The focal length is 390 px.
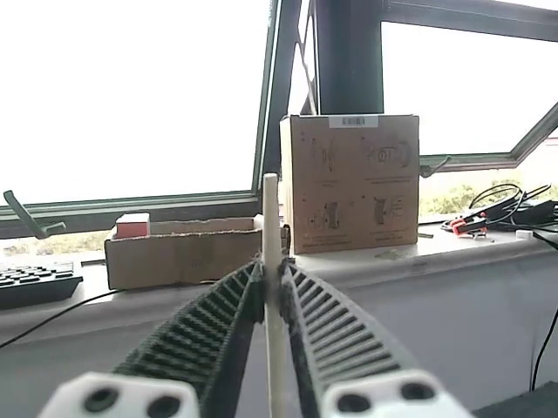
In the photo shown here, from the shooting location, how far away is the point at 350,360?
3.37 inches

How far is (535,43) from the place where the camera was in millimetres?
1036

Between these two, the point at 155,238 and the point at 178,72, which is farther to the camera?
the point at 178,72

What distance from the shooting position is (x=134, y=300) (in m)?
0.38

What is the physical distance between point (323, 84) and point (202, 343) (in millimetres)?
607

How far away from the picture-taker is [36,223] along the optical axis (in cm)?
68.8

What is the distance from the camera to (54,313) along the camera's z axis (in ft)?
1.16

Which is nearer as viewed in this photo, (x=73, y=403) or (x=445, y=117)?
(x=73, y=403)

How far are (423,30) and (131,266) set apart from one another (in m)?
0.85

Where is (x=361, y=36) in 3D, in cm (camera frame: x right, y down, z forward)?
(13.5, -28.6, 65.0)

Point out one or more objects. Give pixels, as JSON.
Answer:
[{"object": "wooden chopstick", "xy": [271, 210]}]

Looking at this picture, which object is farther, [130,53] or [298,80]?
[298,80]

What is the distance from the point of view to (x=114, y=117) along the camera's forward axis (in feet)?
2.34

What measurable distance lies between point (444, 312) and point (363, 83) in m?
0.38

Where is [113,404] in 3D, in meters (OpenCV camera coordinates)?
(-0.029, 0.035, 0.071)

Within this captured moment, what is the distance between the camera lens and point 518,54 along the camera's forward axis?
1.04 metres

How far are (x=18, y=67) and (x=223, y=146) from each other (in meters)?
0.36

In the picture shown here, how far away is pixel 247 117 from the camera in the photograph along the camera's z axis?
79.3cm
